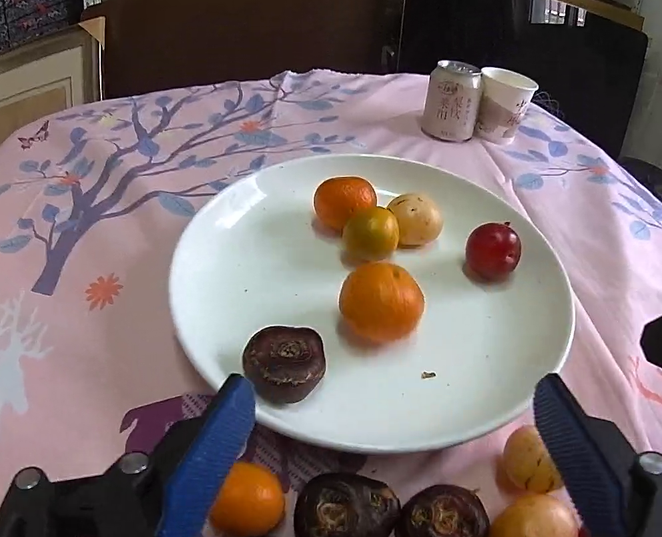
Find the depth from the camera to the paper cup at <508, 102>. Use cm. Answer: Approximately 42.4 centimetres.
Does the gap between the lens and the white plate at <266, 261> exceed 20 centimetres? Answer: Yep
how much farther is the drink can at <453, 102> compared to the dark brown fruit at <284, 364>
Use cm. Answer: Around 23.3 centimetres, I think.
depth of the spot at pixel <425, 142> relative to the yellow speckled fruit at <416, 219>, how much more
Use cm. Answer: Roughly 17.3 centimetres farther from the camera.
